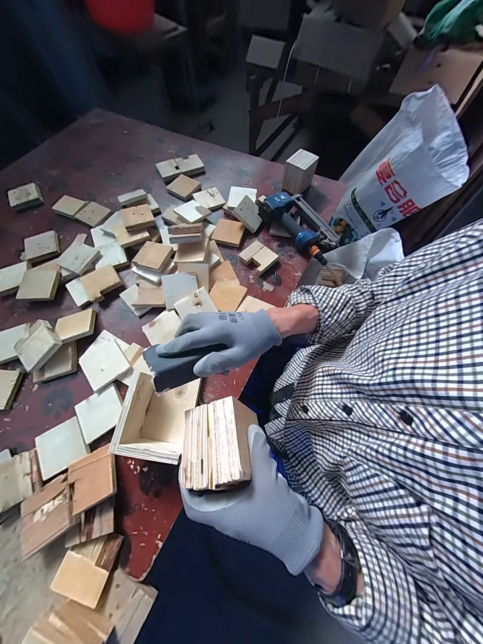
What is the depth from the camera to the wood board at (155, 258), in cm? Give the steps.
Edges: (138, 251), (169, 260)
True size across the line of sight ≈ 9.0 cm
Size in pixels = √((169 - 138)² + (260 - 251)²) = 32 px
Focal length ≈ 210 px
Distance from the camera = focal length · true size / size in pixels = 210 · 9.0 / 32 = 59.1 cm
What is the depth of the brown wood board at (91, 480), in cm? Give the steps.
Edges: (108, 444), (73, 515)
True size across the line of sight ≈ 15.4 cm
Size in pixels = √((108 - 73)² + (515 - 444)²) = 79 px
Distance from the camera = focal length · true size / size in pixels = 210 · 15.4 / 79 = 40.9 cm
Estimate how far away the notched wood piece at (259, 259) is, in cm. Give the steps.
Edges: (245, 248), (271, 267)
True size across the line of sight ≈ 9.6 cm
Size in pixels = √((271 - 245)² + (267 - 248)²) = 32 px
Distance from the camera = focal length · true size / size in pixels = 210 · 9.6 / 32 = 63.0 cm
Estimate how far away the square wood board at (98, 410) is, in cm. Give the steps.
Edges: (79, 426), (122, 399)
True size across the line of sight ≈ 11.2 cm
Size in pixels = √((122 - 79)² + (426 - 399)²) = 51 px
Distance from the camera = focal length · true size / size in pixels = 210 · 11.2 / 51 = 46.1 cm
